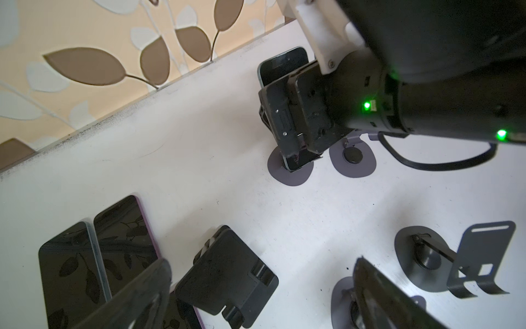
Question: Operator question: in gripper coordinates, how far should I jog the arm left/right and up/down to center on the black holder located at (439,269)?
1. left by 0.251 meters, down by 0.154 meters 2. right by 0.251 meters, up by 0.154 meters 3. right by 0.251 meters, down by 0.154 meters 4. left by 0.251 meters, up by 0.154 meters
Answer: 3

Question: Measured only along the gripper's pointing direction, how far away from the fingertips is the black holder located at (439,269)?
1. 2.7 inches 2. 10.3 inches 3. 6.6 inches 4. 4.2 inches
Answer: 4

